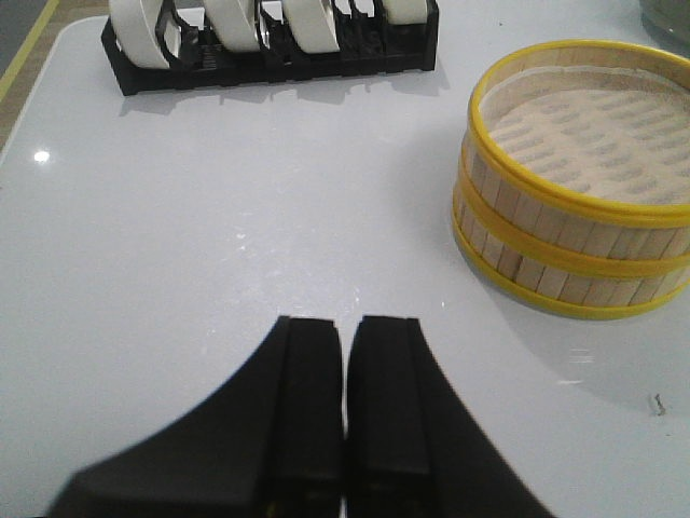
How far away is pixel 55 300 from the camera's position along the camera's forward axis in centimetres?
47.3

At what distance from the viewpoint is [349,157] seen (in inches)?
23.02

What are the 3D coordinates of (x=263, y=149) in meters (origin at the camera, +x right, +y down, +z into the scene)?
(-0.093, -0.097, 0.599)

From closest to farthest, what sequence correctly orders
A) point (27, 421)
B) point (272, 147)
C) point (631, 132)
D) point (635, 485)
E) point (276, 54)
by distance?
point (635, 485)
point (27, 421)
point (631, 132)
point (272, 147)
point (276, 54)

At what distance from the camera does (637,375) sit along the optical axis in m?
0.403

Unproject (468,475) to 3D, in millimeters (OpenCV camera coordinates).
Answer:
(16, 32, 71)

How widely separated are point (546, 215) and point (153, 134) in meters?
0.456

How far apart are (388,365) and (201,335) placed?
0.374 m

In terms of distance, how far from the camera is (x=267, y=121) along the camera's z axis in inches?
24.91

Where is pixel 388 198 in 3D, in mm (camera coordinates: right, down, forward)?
(44, -38, 541)

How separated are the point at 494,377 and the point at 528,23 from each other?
557 mm

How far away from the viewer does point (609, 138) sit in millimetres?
446

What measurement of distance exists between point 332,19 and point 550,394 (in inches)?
19.59

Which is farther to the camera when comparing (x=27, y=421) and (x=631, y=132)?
(x=631, y=132)

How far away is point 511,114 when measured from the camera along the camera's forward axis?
472 millimetres

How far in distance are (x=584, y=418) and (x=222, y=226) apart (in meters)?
0.354

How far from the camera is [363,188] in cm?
55.2

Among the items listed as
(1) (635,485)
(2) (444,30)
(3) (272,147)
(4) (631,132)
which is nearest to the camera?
(1) (635,485)

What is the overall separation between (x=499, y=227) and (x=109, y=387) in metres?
0.331

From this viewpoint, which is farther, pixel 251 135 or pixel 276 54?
pixel 276 54

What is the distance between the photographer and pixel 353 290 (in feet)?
1.528

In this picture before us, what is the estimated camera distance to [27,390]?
417 millimetres

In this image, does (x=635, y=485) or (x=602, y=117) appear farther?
(x=602, y=117)
